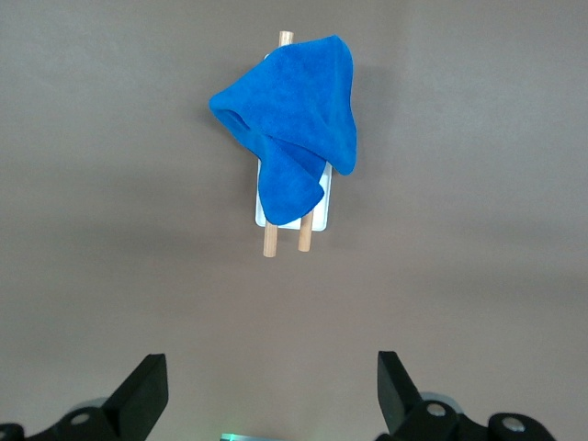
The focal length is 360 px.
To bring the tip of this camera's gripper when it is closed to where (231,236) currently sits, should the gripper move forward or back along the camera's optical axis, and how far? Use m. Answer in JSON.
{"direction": "forward", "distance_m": 0.379}

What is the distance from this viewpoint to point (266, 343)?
1.934 ft

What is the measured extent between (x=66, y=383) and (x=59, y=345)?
0.07 metres

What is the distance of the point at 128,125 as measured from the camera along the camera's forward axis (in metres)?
0.50

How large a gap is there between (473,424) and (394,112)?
453 mm

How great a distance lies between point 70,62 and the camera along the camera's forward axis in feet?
1.58

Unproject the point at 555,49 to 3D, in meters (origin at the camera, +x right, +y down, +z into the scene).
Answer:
(0.347, -0.235, 0.474)

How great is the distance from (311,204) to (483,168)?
0.959ft

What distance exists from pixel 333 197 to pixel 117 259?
1.143ft

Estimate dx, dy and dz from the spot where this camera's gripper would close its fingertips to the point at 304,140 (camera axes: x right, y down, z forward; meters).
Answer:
(0.018, -0.150, 0.206)

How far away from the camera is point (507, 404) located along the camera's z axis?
2.020 feet

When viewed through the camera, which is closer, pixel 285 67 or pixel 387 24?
pixel 285 67

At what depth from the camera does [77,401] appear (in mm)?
620

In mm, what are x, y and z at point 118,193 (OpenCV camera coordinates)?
(-266, -46, 528)

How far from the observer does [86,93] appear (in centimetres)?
49.3

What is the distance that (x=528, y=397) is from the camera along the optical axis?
24.06 inches

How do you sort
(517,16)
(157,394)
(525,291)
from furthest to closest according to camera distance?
1. (525,291)
2. (517,16)
3. (157,394)

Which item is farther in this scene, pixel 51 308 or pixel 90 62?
pixel 51 308

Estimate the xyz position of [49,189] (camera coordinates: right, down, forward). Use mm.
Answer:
(-370, -52, 527)

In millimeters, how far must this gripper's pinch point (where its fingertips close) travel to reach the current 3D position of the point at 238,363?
476

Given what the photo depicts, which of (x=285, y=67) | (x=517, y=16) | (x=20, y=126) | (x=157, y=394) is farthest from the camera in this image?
(x=20, y=126)

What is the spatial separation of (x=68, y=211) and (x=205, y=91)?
10.94 inches

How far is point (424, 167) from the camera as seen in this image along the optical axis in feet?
1.69

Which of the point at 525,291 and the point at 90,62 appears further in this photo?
the point at 525,291

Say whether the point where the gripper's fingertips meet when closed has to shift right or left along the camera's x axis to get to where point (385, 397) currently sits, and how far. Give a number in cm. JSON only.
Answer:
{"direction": "right", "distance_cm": 4.5}

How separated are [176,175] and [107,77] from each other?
16.0 cm

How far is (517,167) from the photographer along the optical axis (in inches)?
20.21
